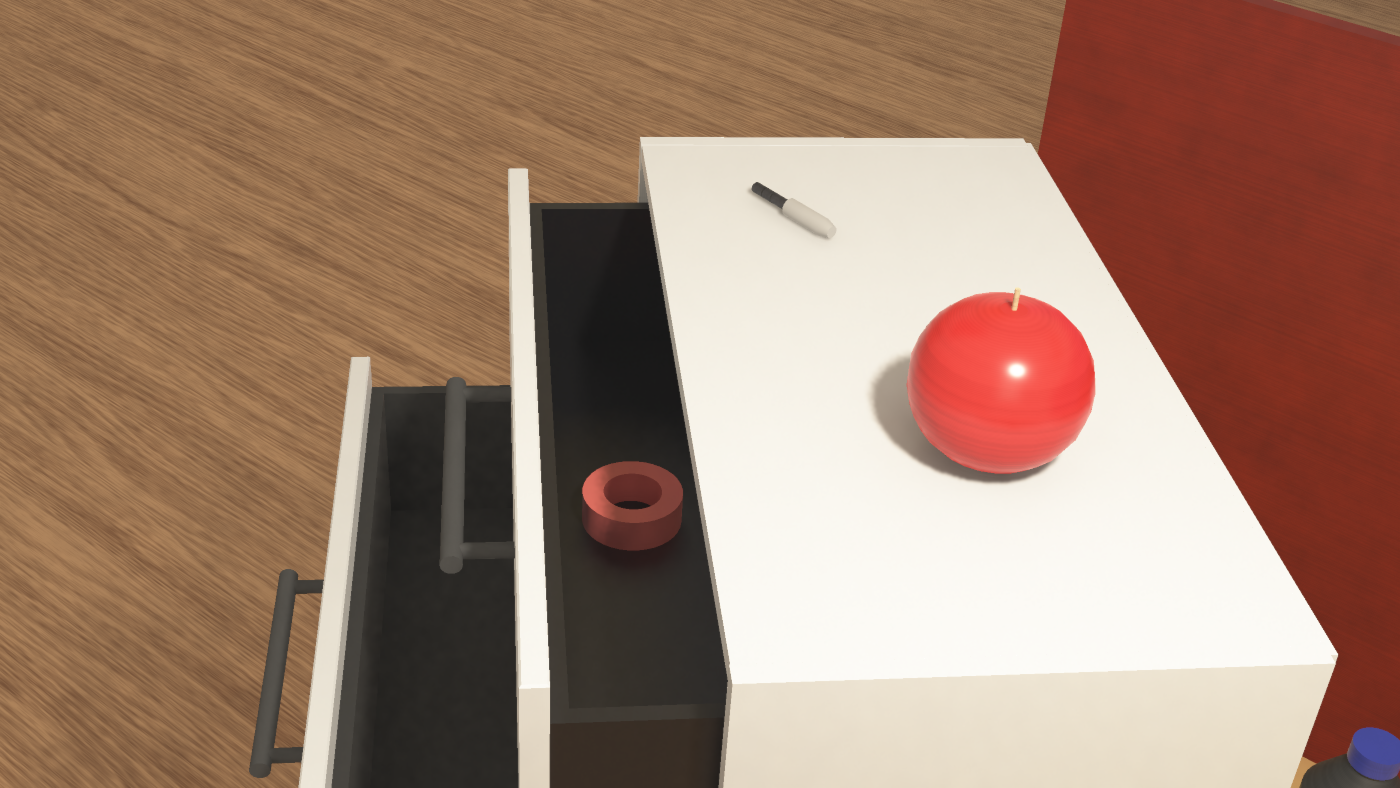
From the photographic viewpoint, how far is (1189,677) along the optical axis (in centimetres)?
65.8

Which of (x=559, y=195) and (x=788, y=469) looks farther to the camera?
(x=559, y=195)

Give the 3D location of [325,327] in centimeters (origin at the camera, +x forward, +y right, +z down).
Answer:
(299.4, -67.0, -11.9)

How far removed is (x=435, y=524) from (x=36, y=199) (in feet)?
8.29

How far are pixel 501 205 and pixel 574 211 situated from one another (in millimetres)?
2431

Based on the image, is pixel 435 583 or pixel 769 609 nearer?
pixel 769 609

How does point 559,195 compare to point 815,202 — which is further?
point 559,195

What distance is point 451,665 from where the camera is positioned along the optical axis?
101.0cm

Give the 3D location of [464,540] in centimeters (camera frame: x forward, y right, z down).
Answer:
(110.8, -15.6, 9.7)

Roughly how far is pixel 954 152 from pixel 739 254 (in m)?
0.19

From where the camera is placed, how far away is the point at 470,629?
3.403ft

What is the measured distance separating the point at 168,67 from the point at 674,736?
11.619 ft

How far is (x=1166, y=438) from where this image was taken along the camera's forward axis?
786 mm

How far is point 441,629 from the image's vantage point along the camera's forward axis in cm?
103.6

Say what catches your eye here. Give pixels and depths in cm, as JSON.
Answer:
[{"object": "plug", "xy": [797, 211], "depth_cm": 93.4}]

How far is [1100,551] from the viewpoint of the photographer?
0.71 metres

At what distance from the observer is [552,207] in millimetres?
1015

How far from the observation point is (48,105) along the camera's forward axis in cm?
367.6
